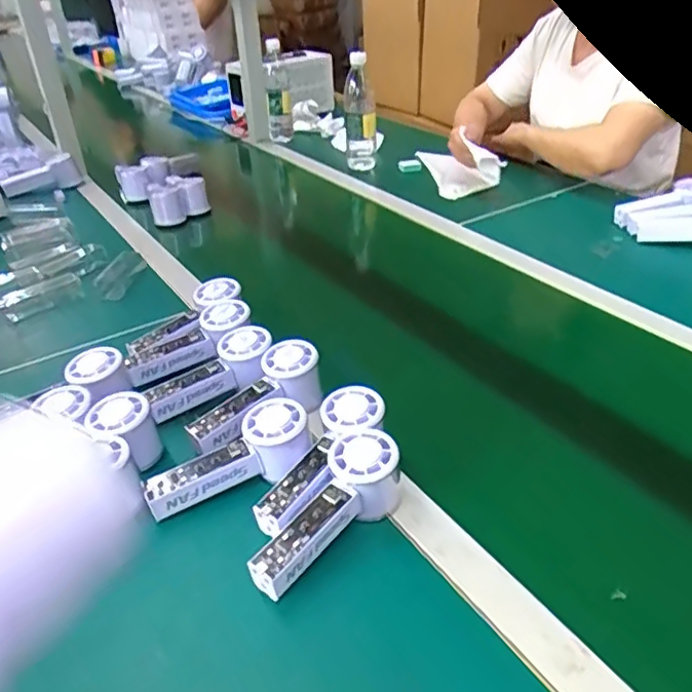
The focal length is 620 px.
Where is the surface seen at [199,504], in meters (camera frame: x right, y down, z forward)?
(-0.128, 0.139, 0.541)

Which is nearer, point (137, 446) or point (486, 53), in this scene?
point (137, 446)

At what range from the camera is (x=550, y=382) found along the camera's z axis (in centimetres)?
160.5

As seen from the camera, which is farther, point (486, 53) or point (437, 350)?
point (486, 53)

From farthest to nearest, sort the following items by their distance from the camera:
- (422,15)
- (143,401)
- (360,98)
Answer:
1. (422,15)
2. (360,98)
3. (143,401)

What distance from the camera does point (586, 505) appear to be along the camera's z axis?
1.544 metres

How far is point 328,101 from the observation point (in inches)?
72.81

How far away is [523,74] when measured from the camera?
142.4cm

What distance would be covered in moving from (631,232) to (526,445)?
2.553 feet

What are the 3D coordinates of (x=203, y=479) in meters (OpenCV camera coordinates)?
(-0.122, 0.115, 0.529)

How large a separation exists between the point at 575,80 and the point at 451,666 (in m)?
1.266

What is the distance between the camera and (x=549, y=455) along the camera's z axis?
1645 mm

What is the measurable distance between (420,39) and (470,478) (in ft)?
6.296

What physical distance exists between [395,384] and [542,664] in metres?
1.312

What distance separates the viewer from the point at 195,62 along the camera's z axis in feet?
7.556

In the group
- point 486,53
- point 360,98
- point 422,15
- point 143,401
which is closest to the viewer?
point 143,401

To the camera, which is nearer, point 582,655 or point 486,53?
point 582,655

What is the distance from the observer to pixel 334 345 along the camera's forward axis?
1718 mm

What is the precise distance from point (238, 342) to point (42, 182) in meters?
1.005

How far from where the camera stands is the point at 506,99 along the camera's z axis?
4.779 feet

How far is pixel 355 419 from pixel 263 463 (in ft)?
0.305

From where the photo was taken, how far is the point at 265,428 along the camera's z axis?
55.7 centimetres

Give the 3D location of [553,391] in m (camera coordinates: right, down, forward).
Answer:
(0.543, 0.119, 1.616)
